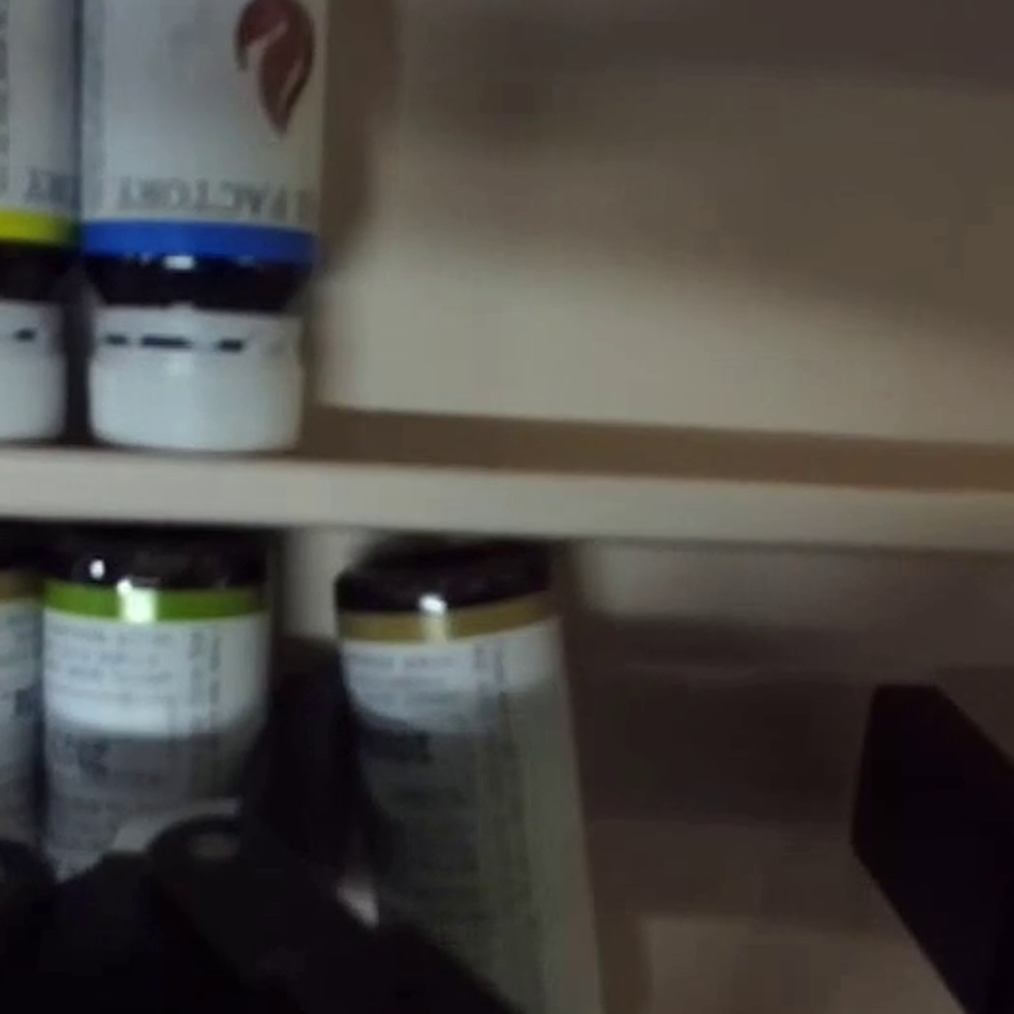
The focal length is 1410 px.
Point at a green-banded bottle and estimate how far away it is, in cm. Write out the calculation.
Location: (156, 687)
Endpoints: (45, 704), (266, 704)
Apparent span = 266 - 45 = 221 px
Real span ≈ 2.2 cm
Distance from the camera = focal length × real span / apparent span = 1410 × 2.2 / 221 = 14.0 cm
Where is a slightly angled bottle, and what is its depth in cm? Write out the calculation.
Location: (470, 785)
Endpoints: (368, 813), (579, 788)
Apparent span = √((579 - 368)² + (813 - 788)²) = 212 px
Real span ≈ 2.3 cm
Distance from the camera = focal length × real span / apparent span = 1410 × 2.3 / 212 = 15.3 cm
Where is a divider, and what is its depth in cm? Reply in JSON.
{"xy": [753, 514], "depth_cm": 14.9}
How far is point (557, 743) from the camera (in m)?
0.150
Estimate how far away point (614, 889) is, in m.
0.171
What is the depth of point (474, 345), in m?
0.158
